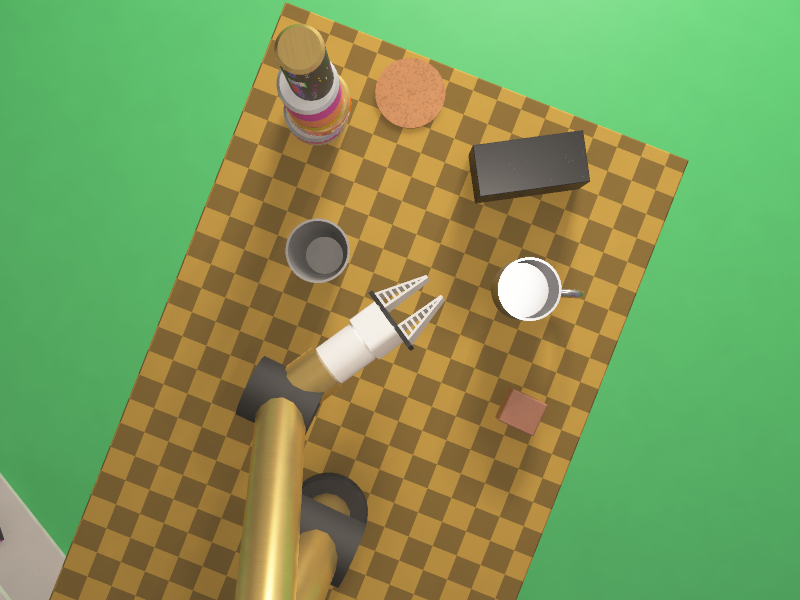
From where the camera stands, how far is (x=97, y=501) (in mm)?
1290

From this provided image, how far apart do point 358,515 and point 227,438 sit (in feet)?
0.680

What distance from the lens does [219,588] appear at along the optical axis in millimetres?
1289

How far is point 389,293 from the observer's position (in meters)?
1.201

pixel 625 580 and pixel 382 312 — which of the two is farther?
pixel 625 580

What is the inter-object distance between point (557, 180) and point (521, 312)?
0.190 metres

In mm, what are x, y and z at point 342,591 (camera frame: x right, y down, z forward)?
(-78, 396, 1289)

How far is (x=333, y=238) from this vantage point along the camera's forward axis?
1.283 meters

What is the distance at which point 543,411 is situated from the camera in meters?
1.246

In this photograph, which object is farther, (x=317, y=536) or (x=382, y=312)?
(x=382, y=312)

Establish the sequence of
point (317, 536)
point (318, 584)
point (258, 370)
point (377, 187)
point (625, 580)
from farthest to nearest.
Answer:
point (625, 580) → point (377, 187) → point (258, 370) → point (317, 536) → point (318, 584)

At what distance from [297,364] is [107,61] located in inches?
43.19

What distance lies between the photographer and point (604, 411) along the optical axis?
1965 mm

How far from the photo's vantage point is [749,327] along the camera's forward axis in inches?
77.39

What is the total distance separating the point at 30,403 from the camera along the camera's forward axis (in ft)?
6.451

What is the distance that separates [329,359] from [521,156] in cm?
35.5

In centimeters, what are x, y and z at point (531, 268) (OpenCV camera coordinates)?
(17.8, -4.3, 128.8)
